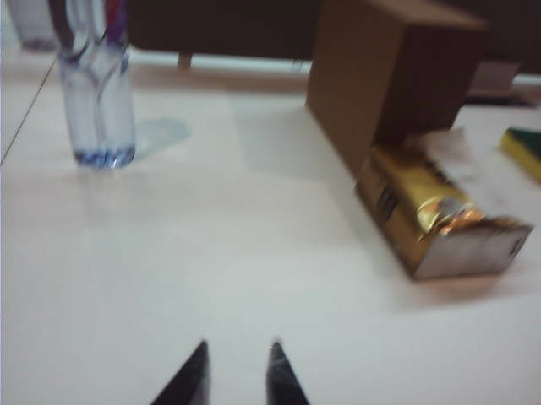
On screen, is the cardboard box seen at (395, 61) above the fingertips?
yes
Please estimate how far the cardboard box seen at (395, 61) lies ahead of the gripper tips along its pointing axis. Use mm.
314 millimetres
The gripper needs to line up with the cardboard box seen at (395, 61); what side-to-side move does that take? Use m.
0.115 metres right
